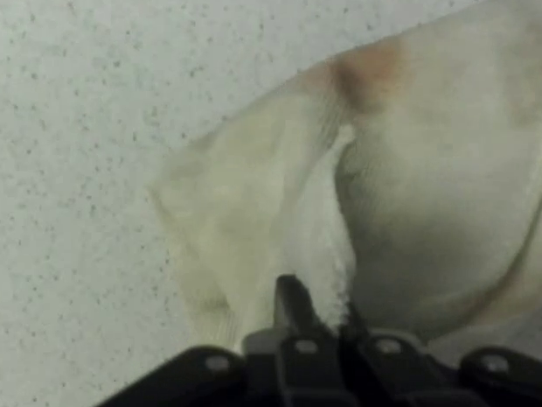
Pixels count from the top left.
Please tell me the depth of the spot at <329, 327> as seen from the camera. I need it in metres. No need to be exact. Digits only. 0.14
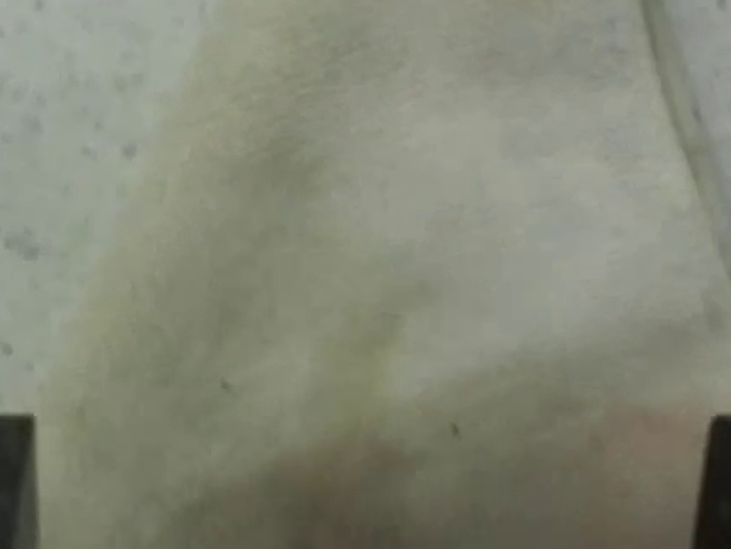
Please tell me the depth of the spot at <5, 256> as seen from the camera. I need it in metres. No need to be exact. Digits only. 0.23
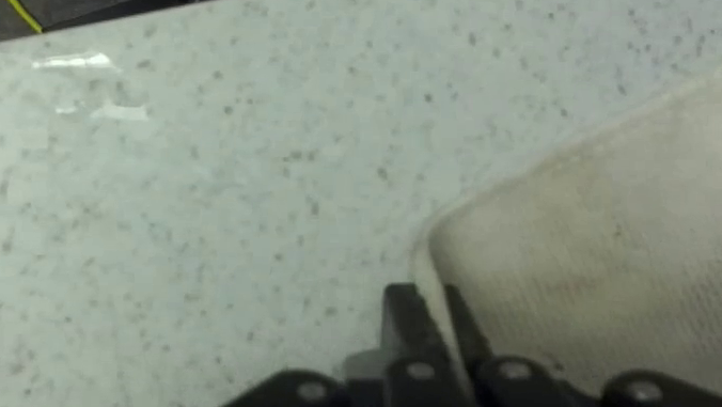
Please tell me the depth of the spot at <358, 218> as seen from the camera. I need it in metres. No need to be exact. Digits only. 0.18
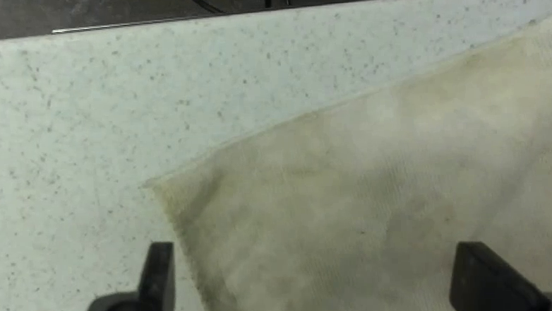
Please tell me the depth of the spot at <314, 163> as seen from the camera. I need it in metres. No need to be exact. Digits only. 0.27
